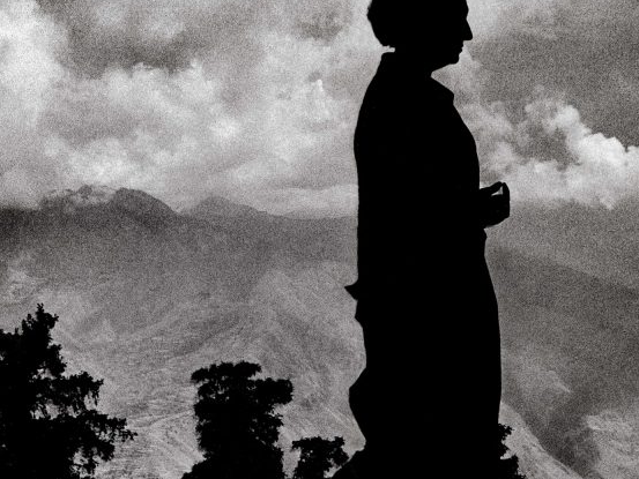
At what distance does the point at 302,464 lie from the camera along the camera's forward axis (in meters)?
38.8

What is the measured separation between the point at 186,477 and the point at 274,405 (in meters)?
9.29

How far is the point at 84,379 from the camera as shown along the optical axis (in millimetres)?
32985

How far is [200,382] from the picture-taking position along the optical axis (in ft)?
152

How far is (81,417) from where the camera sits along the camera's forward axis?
31596 millimetres

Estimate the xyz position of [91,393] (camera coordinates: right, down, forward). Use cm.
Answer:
(-912, 618, 3296)

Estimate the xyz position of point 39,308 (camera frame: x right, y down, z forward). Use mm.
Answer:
(-11860, 2972, 34630)

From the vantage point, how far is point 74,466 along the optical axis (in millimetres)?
30971

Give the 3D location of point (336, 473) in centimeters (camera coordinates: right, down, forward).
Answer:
(5, 71, 256)

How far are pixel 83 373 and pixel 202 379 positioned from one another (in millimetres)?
9890

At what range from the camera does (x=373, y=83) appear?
109 inches

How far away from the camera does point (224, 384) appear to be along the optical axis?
4292 cm

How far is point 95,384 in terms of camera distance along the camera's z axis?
33.3 m

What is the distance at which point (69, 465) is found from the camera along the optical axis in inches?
1194
